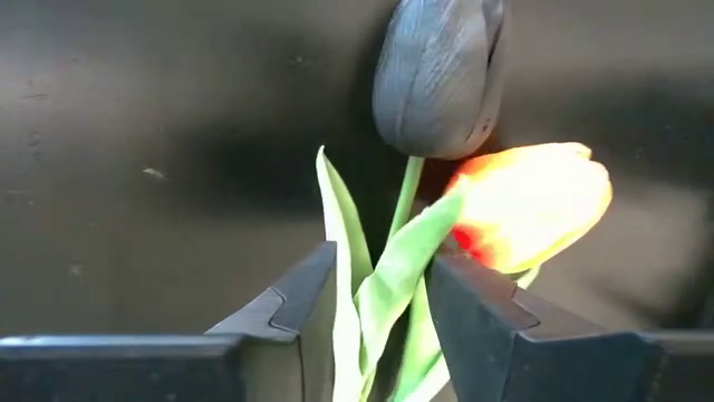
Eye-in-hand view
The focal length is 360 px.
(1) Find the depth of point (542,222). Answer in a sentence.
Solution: Point (542,222) is at a depth of 3.7 inches.
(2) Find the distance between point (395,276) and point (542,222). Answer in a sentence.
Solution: Between point (395,276) and point (542,222), the distance is 1.6 inches.
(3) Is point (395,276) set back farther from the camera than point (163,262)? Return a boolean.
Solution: false
